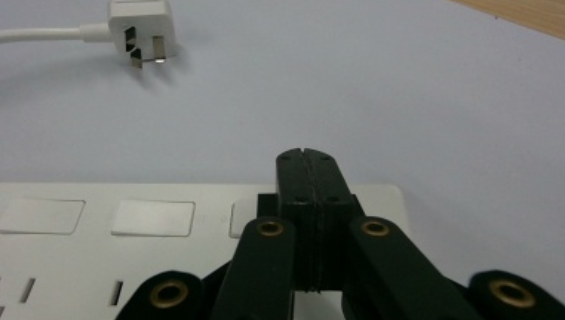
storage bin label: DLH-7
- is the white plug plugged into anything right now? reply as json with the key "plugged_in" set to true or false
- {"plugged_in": false}
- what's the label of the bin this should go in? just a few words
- bin DLH-7
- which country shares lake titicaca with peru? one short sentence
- bolivia shares lake titicaca with peru.
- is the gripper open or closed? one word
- closed
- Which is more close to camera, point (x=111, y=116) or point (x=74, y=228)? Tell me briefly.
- Should be point (x=74, y=228).
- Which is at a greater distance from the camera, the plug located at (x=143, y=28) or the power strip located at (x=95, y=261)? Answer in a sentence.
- I'd go with the plug.
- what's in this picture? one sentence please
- a black robot gripper is over a white power strip on a pale surface, with a white plug and its cable near the top left.
